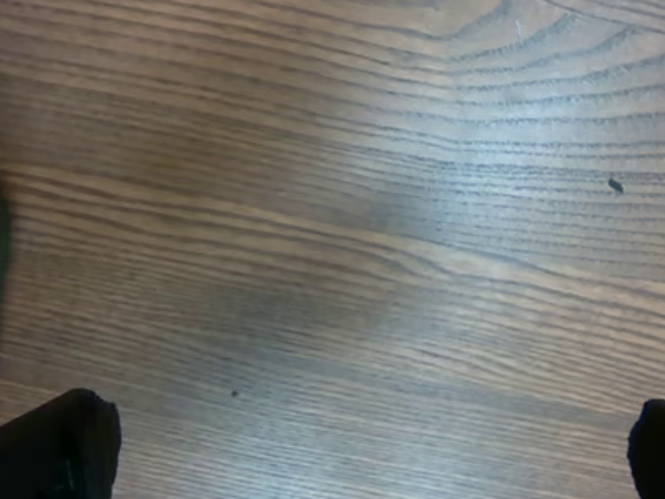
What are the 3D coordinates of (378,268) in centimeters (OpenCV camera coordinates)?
(2.3, 0.9, 27.0)

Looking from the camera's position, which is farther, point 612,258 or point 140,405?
point 140,405

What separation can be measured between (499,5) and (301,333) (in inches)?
7.32

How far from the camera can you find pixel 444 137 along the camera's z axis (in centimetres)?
25.7

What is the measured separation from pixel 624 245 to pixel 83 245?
269 millimetres

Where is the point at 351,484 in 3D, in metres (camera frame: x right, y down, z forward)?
(0.011, 0.126, 0.291)

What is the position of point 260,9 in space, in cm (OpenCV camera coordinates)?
(-3.3, -11.2, 25.1)

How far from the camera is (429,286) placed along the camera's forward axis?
27.0 centimetres

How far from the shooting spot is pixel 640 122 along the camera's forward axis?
0.252 metres

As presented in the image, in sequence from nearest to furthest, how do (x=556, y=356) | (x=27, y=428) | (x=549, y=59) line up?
(x=27, y=428) → (x=549, y=59) → (x=556, y=356)

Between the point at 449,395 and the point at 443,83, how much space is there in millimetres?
157

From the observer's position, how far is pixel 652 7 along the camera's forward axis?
24.2cm

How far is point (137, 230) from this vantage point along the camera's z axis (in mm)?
272

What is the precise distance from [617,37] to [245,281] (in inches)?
8.52

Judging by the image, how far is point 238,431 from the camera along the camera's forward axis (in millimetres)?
289

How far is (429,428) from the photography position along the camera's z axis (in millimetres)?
284

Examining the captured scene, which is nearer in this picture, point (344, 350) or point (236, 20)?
point (236, 20)

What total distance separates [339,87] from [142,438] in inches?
8.13

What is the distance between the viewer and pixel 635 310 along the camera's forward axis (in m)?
0.268

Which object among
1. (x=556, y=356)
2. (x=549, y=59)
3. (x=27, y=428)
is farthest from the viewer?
(x=556, y=356)

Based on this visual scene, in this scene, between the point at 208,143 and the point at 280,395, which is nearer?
the point at 208,143

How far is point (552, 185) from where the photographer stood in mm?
259

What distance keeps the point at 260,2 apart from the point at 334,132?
69 mm
